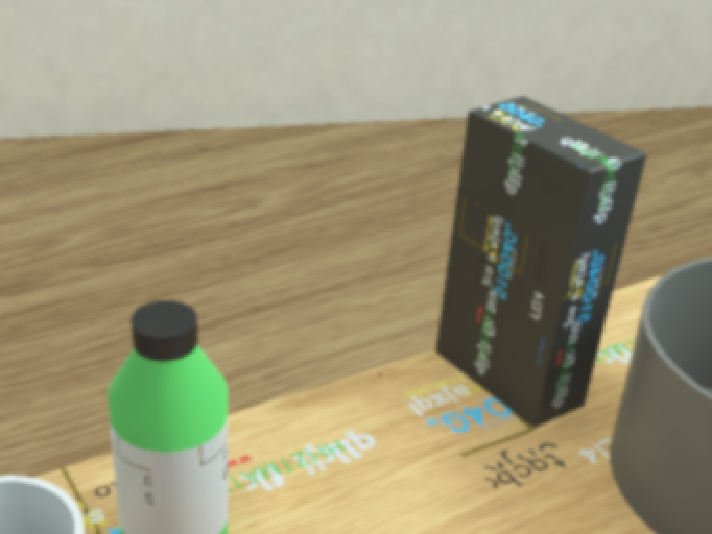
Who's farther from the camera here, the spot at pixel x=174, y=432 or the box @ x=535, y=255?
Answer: The box @ x=535, y=255 is the more distant one.
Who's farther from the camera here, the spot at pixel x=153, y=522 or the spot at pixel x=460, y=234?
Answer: The spot at pixel x=460, y=234 is the more distant one.
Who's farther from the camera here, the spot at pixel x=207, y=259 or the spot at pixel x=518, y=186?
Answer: The spot at pixel x=207, y=259 is the more distant one.
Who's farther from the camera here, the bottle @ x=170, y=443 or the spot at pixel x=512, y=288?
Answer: The spot at pixel x=512, y=288 is the more distant one.
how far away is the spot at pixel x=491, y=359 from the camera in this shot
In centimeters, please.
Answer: 64.1 cm, roughly.
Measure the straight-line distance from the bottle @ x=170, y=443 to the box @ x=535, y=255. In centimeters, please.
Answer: It comes to 23.3 cm.
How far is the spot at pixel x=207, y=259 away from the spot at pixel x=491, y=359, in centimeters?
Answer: About 183.2 cm.
